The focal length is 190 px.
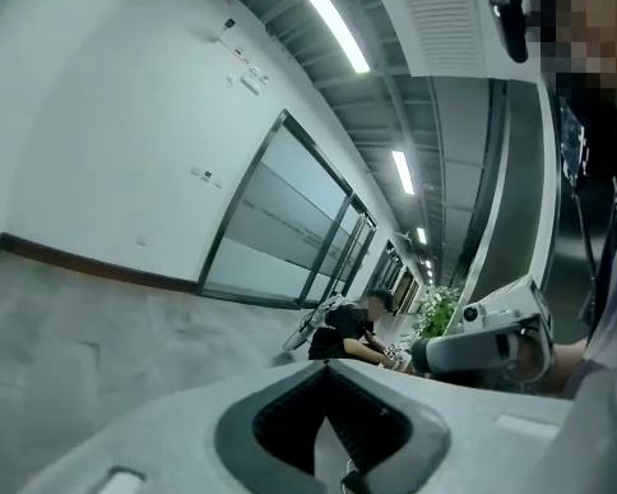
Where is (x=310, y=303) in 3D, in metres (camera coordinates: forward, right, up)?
(4.015, 0.031, -1.203)

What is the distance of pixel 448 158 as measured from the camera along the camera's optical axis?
2.191 meters

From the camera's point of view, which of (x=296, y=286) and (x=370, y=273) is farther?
(x=370, y=273)

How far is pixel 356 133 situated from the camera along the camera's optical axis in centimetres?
332.5

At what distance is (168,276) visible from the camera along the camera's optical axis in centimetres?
195.8

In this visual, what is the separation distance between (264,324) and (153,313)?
135.9 cm

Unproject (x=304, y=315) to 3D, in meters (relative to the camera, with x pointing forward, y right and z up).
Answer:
(3.599, -0.101, -1.339)

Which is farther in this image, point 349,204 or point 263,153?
point 349,204

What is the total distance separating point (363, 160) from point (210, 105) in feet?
10.376

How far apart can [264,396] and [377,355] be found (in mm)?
1501

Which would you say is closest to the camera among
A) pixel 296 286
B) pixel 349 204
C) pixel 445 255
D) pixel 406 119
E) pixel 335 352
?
pixel 335 352

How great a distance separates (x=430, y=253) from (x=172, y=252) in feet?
19.953

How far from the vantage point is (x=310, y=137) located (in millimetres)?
2843

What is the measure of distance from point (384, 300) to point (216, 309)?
6.299 feet

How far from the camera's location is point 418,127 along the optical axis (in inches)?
94.27

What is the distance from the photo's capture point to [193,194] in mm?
1968

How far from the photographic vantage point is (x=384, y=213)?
203.28 inches

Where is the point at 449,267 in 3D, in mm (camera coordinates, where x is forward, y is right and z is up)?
(5041, 4349, -558)

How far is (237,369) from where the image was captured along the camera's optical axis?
4.366 ft

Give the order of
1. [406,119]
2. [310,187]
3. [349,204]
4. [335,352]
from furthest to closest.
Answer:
[349,204] → [310,187] → [406,119] → [335,352]

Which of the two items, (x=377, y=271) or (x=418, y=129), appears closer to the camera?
(x=418, y=129)

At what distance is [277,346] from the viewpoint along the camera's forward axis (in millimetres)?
2005

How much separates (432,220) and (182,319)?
5531 millimetres
